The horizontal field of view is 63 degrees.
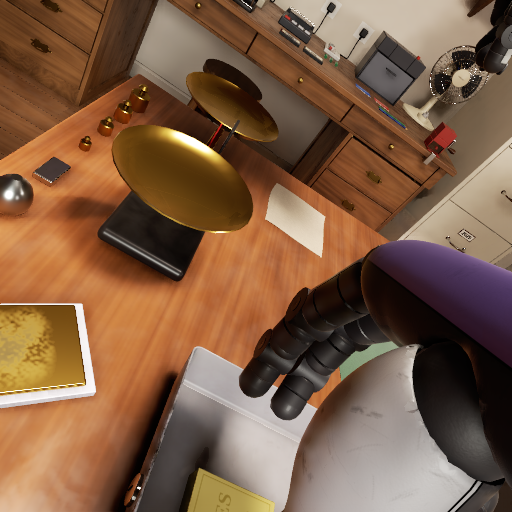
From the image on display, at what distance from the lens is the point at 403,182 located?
76.06 inches

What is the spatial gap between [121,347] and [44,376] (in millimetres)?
79

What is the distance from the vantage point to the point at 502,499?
0.979 ft

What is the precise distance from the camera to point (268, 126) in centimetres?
66.1

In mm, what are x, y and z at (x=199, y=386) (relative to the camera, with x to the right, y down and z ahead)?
(-56, 129, 409)

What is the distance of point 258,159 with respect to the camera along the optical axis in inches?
32.61

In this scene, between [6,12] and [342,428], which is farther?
[6,12]

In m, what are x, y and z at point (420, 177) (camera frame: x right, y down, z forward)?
(0.755, -0.360, 1.900)

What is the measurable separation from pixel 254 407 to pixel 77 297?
8.17 inches

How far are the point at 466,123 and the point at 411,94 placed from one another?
0.345m

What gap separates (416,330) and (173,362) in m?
0.320

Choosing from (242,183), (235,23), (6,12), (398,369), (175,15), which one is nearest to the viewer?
(398,369)

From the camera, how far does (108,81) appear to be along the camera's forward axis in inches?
85.40

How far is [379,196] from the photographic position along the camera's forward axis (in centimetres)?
199.3

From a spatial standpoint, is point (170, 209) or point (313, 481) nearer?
point (313, 481)

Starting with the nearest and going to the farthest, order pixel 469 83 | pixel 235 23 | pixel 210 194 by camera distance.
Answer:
pixel 210 194 < pixel 235 23 < pixel 469 83

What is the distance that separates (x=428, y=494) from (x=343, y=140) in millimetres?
1880

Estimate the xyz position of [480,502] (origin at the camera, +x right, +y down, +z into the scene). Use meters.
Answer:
(0.062, 0.068, 0.113)

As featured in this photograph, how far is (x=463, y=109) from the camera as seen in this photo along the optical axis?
223.7cm

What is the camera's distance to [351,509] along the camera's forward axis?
120mm

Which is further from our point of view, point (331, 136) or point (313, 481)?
point (331, 136)

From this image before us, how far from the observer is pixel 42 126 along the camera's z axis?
1.749m

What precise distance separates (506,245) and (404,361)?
224.7 centimetres
